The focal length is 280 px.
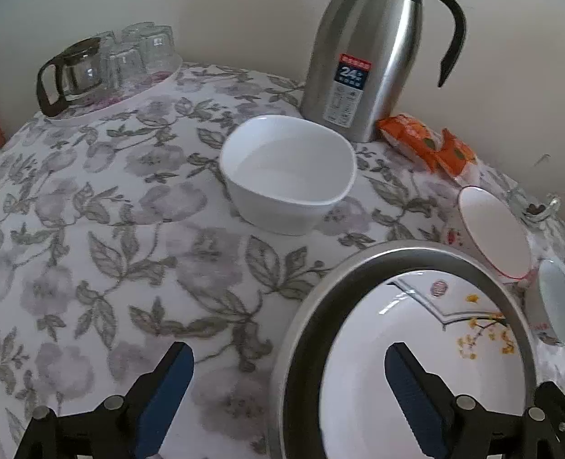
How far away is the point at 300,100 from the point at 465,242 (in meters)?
0.311

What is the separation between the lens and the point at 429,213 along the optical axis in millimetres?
297

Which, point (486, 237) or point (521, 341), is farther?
point (486, 237)

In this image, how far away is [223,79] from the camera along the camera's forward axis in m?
0.422

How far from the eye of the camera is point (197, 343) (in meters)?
0.186

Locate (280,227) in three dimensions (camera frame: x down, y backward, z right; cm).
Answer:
(-0.2, -23.7, -0.1)

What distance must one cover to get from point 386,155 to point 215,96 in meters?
0.263

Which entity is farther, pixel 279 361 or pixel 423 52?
pixel 423 52

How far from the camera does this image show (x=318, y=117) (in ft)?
1.132

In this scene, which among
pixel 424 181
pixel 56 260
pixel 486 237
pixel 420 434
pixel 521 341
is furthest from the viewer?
pixel 424 181

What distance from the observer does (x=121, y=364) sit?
166mm

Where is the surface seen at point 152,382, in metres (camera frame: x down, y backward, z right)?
(0.046, -0.071, -0.041)

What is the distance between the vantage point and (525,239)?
0.227 m

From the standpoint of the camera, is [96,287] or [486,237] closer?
[96,287]

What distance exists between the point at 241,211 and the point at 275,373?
0.149 meters

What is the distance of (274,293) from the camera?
0.217m

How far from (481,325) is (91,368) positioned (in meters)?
0.315

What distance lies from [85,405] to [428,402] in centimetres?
22.6

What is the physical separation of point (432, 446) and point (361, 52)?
33.4 centimetres

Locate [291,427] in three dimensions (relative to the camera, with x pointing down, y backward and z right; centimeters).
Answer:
(9.8, -11.4, 0.4)

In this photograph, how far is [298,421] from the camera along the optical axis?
0.380 feet

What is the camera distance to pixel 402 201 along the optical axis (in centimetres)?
29.5

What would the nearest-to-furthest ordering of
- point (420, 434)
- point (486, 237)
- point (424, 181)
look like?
1. point (420, 434)
2. point (486, 237)
3. point (424, 181)
